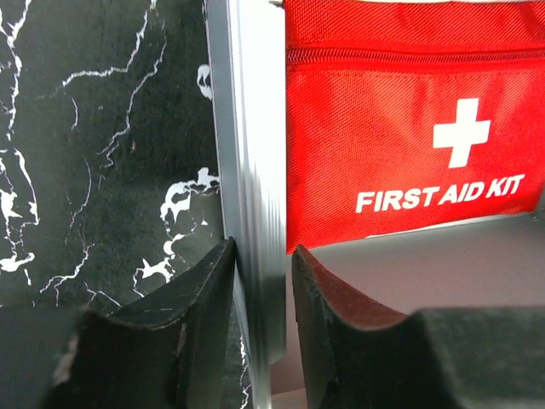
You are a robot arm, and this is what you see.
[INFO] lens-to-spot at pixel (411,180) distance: 18.6 centimeters.
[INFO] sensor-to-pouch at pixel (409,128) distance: 17.3 centimeters.
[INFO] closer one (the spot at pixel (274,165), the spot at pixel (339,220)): The spot at pixel (274,165).
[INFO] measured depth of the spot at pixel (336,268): 21.4 centimeters.
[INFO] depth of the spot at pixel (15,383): 2.9 centimeters.
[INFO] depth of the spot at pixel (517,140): 19.1 centimeters.
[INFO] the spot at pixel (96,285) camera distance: 21.5 centimeters.
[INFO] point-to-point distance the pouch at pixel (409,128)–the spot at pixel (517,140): 7.3 centimeters.
